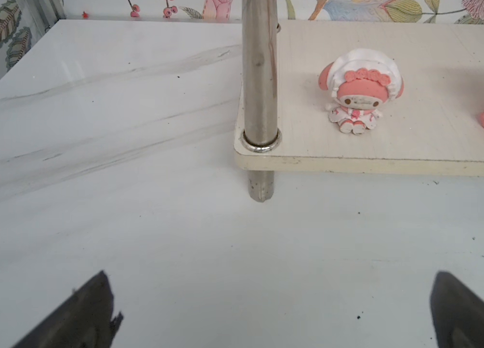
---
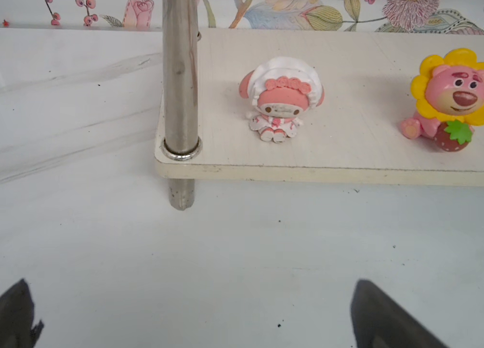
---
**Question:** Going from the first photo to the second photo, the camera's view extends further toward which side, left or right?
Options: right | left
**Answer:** right

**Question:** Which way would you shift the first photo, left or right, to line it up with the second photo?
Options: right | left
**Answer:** left

